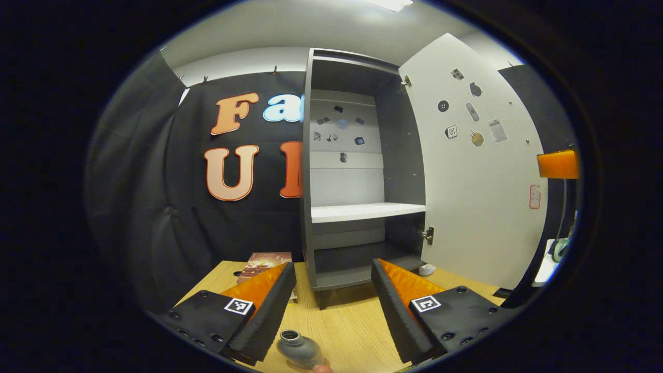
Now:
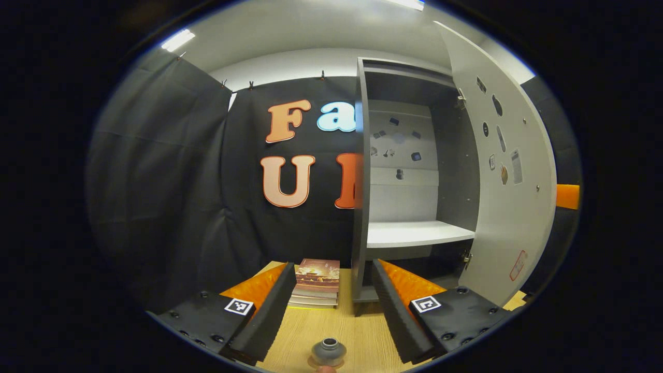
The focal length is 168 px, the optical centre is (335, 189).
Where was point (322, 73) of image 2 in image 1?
[274, 68]
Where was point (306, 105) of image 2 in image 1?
[254, 98]
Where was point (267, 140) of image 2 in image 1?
[212, 132]
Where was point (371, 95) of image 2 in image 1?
[315, 84]
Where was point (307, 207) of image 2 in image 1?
[252, 199]
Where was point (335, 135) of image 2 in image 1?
[280, 126]
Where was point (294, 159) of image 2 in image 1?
[238, 150]
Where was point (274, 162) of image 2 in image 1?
[218, 154]
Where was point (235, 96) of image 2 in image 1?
[188, 91]
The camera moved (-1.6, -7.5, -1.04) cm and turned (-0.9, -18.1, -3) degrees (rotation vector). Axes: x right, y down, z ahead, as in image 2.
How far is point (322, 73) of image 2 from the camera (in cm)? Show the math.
Same point in image 1: (274, 68)
Lens distortion: too large to triangulate
Depth by eye ≈ 82.3 cm
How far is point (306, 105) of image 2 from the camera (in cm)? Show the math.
Same point in image 1: (254, 98)
Lens distortion: too large to triangulate
Depth by eye ≈ 84.5 cm
